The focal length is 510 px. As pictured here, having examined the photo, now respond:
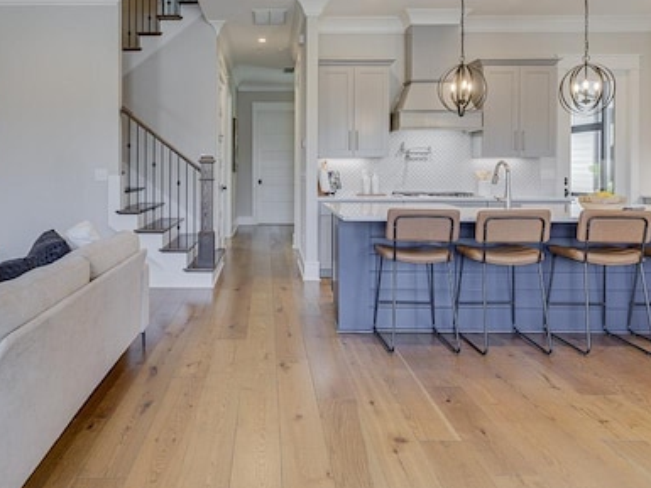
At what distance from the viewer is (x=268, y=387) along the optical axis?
2.88 m

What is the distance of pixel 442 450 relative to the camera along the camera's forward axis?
7.72 ft

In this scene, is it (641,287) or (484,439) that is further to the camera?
(641,287)

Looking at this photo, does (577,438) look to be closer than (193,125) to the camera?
Yes

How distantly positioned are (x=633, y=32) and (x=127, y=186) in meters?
6.31

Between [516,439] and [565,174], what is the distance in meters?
4.84

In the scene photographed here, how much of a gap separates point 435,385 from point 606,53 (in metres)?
5.35

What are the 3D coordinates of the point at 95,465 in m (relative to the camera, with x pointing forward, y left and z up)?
(2.04, 0.95, -0.90)

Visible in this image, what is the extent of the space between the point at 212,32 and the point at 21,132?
268 centimetres

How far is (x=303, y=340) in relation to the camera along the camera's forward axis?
372 cm

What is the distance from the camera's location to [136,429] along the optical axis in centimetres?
234

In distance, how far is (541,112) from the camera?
613cm

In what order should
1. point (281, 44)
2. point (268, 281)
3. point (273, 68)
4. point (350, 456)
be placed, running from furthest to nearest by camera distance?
point (273, 68), point (281, 44), point (268, 281), point (350, 456)

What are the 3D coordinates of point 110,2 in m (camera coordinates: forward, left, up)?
(4.78, 2.22, 2.51)

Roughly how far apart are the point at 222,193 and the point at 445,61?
351 centimetres

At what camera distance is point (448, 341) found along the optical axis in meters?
3.83

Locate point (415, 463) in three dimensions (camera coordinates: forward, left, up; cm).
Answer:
(223, -34, -88)

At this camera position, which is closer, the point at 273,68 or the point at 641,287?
the point at 641,287

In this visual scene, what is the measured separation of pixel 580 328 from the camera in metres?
4.19

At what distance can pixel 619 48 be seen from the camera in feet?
21.3

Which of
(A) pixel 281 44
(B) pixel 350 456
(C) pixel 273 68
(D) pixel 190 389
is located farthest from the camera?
(C) pixel 273 68

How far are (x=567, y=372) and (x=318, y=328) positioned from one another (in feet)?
5.32

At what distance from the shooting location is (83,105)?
4894 millimetres
